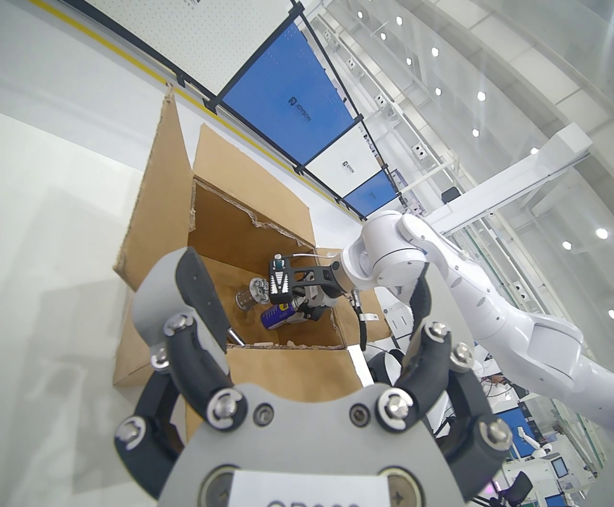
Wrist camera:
* **range offset the hub at (x=257, y=287) behind the point at (x=99, y=395):** 0.21 meters
* **est. distance the can at (x=275, y=318) to the hub at (x=257, y=287):** 0.08 meters
* **farther from viewpoint the can at (x=275, y=318) vs the point at (x=491, y=222):** the point at (x=491, y=222)
* **the point at (x=385, y=8) vs the point at (x=238, y=274) depth delta:** 5.36 meters
* **range to the point at (x=243, y=35):** 1.73 meters
